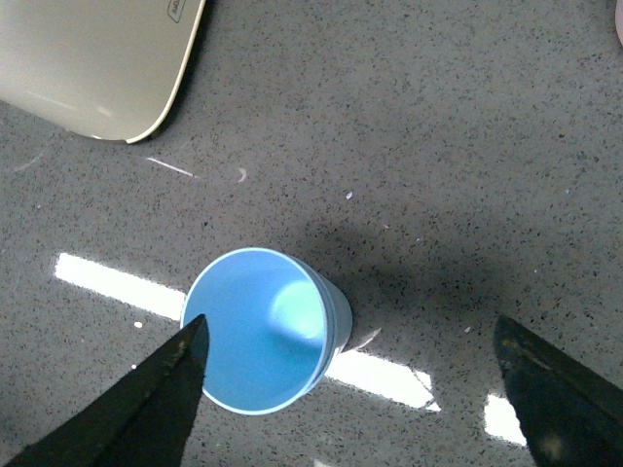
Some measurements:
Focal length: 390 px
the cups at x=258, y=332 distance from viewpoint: 24.6 cm
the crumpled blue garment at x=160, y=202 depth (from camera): not in frame
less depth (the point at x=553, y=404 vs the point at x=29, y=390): the point at x=553, y=404
